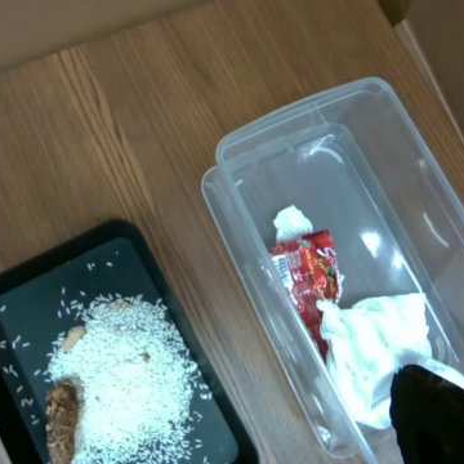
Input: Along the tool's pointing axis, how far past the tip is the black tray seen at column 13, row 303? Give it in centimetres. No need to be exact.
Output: I'd say 26 centimetres.
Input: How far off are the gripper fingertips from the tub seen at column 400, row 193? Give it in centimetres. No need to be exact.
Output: Looks like 42 centimetres.
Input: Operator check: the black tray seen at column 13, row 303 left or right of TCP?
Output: Left, judging by the image.
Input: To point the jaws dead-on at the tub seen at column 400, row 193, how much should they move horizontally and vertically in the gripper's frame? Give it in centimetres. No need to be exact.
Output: Aligning the claw with the tub seen at column 400, row 193 in the end effector's frame takes 22 centimetres to the right and 9 centimetres down.
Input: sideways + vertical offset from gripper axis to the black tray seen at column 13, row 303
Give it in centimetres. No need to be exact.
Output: It's 18 centimetres to the left and 17 centimetres down.
